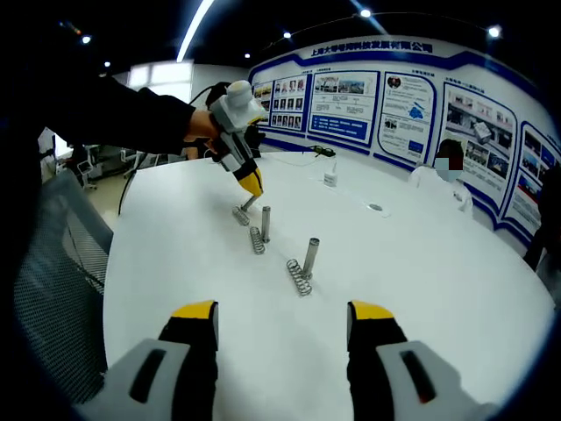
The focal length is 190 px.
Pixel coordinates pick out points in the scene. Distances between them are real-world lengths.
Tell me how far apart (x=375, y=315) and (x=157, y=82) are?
17.115 ft

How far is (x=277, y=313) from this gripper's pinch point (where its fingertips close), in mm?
67

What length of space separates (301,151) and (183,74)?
3.633 meters

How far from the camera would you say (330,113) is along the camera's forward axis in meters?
2.351

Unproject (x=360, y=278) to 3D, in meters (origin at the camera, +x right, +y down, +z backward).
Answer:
(0.108, 0.086, -0.232)

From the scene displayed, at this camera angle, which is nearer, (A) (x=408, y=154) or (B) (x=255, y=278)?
(B) (x=255, y=278)

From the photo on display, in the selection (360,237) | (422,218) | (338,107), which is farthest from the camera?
(338,107)

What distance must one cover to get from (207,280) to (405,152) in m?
2.228

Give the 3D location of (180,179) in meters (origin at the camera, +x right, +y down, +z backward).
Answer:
(-0.325, -0.118, -0.510)

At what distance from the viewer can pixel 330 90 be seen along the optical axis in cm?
221.4

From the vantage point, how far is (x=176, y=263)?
0.712 ft

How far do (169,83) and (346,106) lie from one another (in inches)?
160.96

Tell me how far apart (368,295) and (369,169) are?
2.915 ft

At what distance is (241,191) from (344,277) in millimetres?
324

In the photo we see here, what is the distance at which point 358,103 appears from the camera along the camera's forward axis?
76.04 inches

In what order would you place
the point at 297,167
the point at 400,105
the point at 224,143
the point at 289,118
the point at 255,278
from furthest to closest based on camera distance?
the point at 289,118
the point at 400,105
the point at 297,167
the point at 224,143
the point at 255,278

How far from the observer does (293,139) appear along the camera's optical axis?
10.403 ft

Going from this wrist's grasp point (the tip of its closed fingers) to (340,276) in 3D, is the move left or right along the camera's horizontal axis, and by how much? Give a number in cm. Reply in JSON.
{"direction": "right", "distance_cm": 7.3}

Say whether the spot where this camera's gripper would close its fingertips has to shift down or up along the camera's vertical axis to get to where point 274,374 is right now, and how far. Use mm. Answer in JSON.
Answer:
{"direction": "down", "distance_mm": 75}

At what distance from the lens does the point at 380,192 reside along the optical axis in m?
0.585

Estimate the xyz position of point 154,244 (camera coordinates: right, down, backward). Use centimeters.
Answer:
(-20.5, 4.4, -24.2)

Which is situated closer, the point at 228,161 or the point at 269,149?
the point at 228,161

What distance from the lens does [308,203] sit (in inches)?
16.98

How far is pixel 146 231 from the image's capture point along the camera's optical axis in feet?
0.875

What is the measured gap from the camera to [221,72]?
11.552 feet

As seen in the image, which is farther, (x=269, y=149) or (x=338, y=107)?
(x=269, y=149)

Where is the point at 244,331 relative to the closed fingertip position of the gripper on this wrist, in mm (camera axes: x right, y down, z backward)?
(-42, 51, -27)
